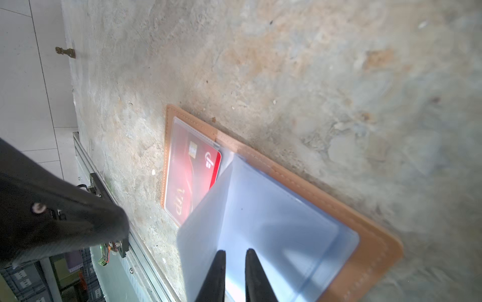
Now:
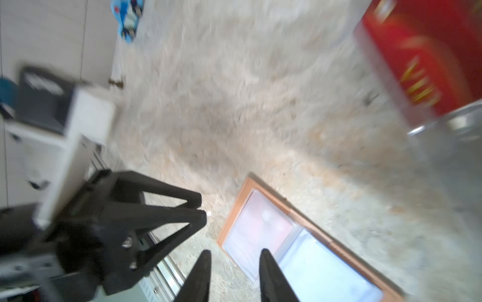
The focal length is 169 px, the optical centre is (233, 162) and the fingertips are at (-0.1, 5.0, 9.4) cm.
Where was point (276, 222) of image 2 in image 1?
[204, 157]
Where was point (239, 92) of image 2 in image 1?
out of view
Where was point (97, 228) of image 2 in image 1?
out of view
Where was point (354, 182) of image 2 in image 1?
[295, 41]
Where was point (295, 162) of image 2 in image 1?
[216, 54]
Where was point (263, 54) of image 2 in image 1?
out of view
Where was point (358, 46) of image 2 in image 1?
out of view
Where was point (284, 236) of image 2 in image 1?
[214, 175]
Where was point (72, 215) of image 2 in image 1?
out of view
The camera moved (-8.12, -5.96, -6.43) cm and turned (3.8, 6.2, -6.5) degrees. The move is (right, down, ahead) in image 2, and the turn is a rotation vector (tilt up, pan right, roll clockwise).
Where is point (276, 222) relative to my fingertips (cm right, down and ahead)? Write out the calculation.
In image 1: (204, 157)
Lens distortion: small
Without the rotation = (204, 157) rotated by (-3.8, -6.2, 6.5) degrees = (185, 164)
Disparity in x = 185 - 276 = -91 px
Pixels from centre = 185 - 233 = -48 px
Depth = (focal length · move right - pixels from centre · move ahead) / disparity = (169 · (-8.12) - (-48) · (-6.43)) / (-91) = (-1372.28 - 308.64) / (-91) = -1680.92 / (-91) = 18.5 cm
Right of the camera ≈ 4.8 cm
Down from the camera ≈ 6.2 cm
Offset = (right, down, depth) - fingertips = (4.8, 6.2, 18.5) - (-0.1, 5.0, 9.4) = (4.9, 1.2, 9.1) cm
If I closed now, would that point be between the fingertips? no
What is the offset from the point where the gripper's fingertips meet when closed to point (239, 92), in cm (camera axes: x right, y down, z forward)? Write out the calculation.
In image 1: out of view, so can't triangulate
Depth ≈ 21.1 cm
Right of the camera ≈ 0.8 cm
Down from the camera ≈ -8.1 cm
Offset = (right, down, depth) - fingertips = (0.8, -8.1, 21.1) - (-0.1, 5.0, 9.4) = (0.9, -13.1, 11.7) cm
If I closed now, would that point be between the fingertips? no
